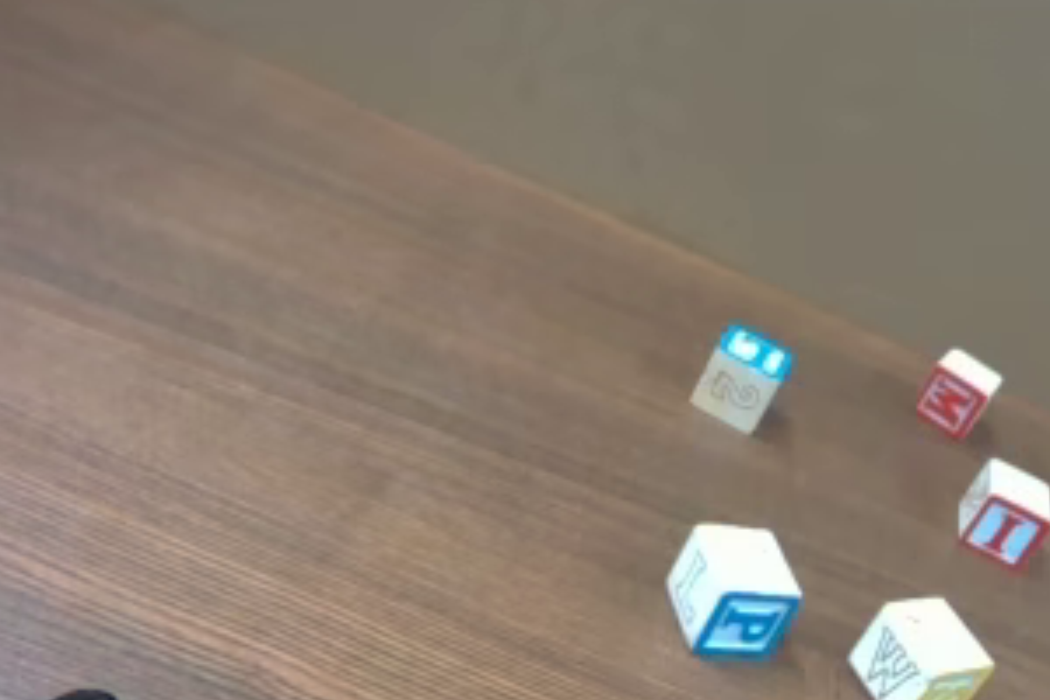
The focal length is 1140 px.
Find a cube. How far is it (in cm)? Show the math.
Position in the image: (922, 663)
Endpoints: (874, 698), (964, 626)
Span in pixels = sqrt((964 - 874)^2 + (698 - 626)^2) = 115 px
Real span ≈ 3.9 cm
Distance = focal length * real span / span in pixels = 1140 * 3.9 / 115 = 38.7 cm
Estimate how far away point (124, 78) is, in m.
0.533
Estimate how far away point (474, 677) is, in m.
0.323
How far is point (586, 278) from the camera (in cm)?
55.3
